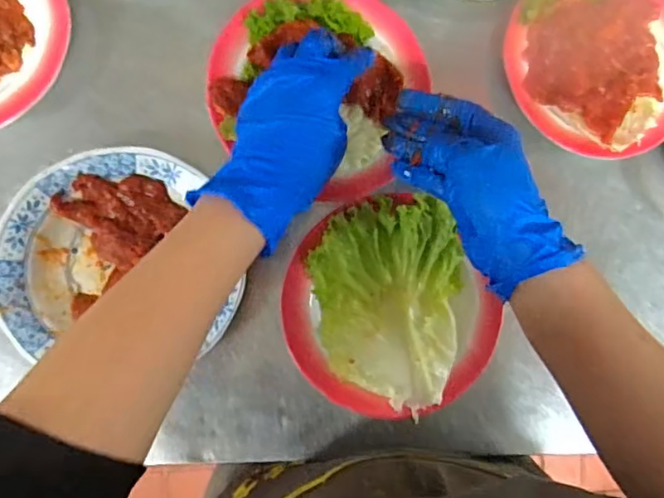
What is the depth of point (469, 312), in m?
0.439
